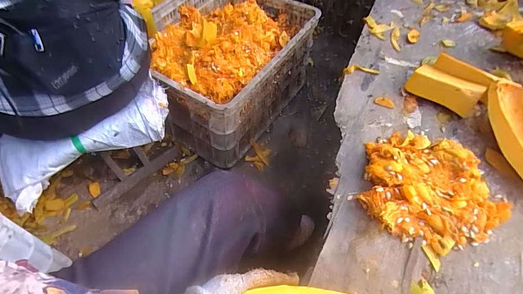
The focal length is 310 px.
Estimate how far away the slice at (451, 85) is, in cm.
58.0
